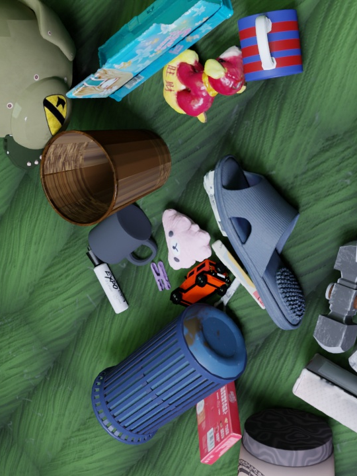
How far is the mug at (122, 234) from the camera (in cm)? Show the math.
Edge pixels: (88, 244), (156, 244)
True size parallel to the image plane ≈ 11.2 cm
Size in pixels = 156 − 88 = 68 px
Focal length ≈ 610 px
Depth = focal length × true size / size in pixels = 610 × 11.2 / 68 = 100.5 cm
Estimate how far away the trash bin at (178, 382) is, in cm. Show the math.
Edge pixels: (99, 423), (237, 326)
True size parallel to the image plane ≈ 26.7 cm
Size in pixels = √((237 − 99)² + (423 − 326)²) = 169 px
Depth = focal length × true size / size in pixels = 610 × 26.7 / 169 = 96.4 cm
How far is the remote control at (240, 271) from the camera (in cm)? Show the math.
Edge pixels: (213, 242), (265, 307)
True size parallel to the image plane ≈ 12.2 cm
Size in pixels = √((265 − 213)² + (307 − 242)²) = 83 px
Depth = focal length × true size / size in pixels = 610 × 12.2 / 83 = 89.7 cm
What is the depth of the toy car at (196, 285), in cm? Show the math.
Edge pixels: (170, 295), (230, 277)
True size parallel to the image plane ≈ 9.7 cm
Size in pixels = √((230 − 170)² + (295 − 277)²) = 63 px
Depth = focal length × true size / size in pixels = 610 × 9.7 / 63 = 93.9 cm
